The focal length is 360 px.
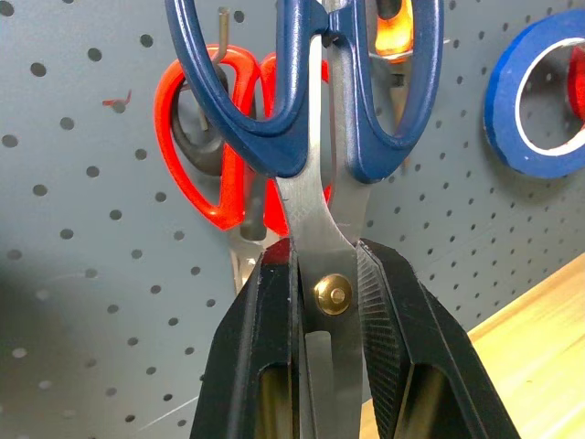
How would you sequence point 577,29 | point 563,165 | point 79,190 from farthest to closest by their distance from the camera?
point 563,165
point 577,29
point 79,190

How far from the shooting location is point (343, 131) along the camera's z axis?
0.089m

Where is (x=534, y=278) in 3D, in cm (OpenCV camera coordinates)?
(25.2, 6.1, 36.9)

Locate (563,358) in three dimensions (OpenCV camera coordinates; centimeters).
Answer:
(21.8, 11.1, 28.4)

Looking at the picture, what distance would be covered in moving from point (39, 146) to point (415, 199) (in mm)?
239

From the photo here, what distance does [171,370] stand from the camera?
0.236m

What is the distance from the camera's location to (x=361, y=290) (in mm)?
88

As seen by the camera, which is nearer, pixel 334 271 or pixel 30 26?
pixel 334 271

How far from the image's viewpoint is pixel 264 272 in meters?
0.076

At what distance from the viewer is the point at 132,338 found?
0.219m

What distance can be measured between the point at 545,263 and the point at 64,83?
0.437 metres

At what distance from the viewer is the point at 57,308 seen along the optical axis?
19.7cm

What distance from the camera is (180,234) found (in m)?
0.210

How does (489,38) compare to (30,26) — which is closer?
(30,26)

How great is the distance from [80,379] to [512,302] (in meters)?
0.364

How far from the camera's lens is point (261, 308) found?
0.225ft

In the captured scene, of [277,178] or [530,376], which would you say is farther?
[530,376]

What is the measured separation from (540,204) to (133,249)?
0.356 meters

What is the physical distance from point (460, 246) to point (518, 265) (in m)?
0.093

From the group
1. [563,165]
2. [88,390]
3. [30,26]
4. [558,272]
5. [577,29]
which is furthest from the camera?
[558,272]

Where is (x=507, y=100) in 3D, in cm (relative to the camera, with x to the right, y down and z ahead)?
(15.5, -8.6, 25.6)

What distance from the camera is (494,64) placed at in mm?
268

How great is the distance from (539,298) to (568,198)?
105 millimetres
